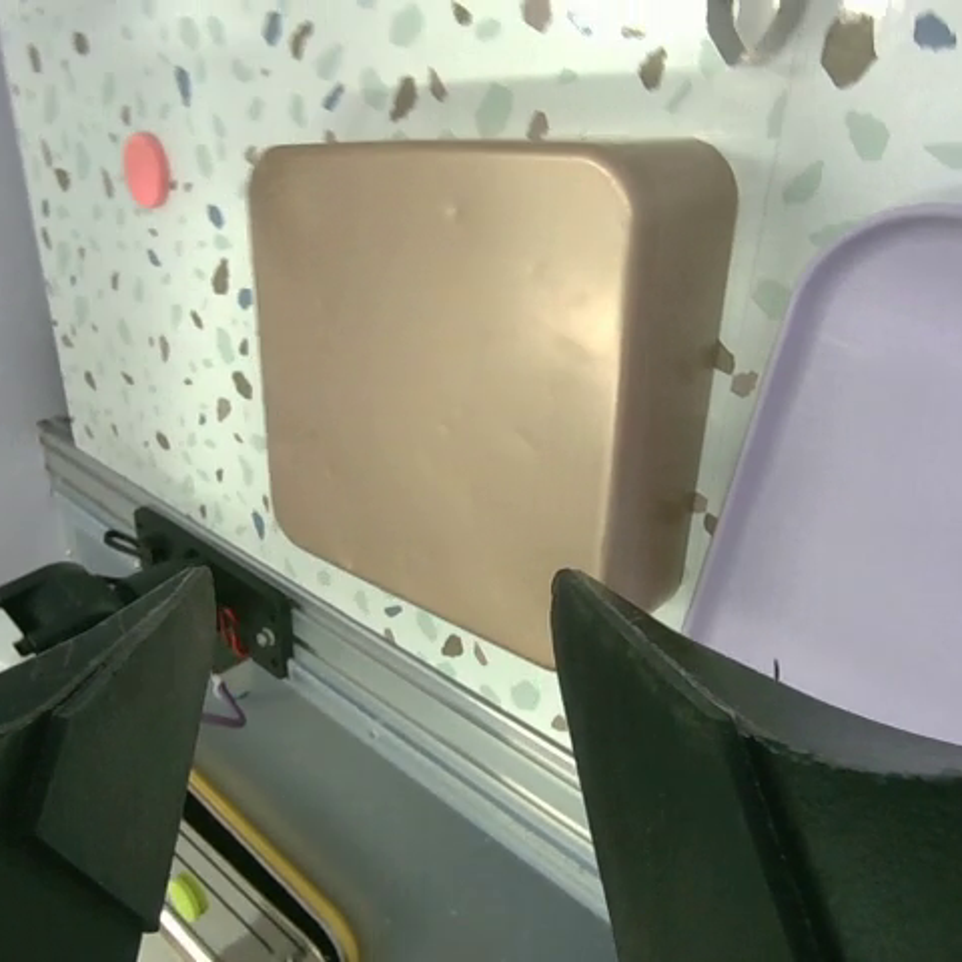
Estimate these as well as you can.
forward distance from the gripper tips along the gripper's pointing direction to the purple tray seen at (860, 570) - 6.6 cm.
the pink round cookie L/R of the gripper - Left.
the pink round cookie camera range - 49.6 cm.
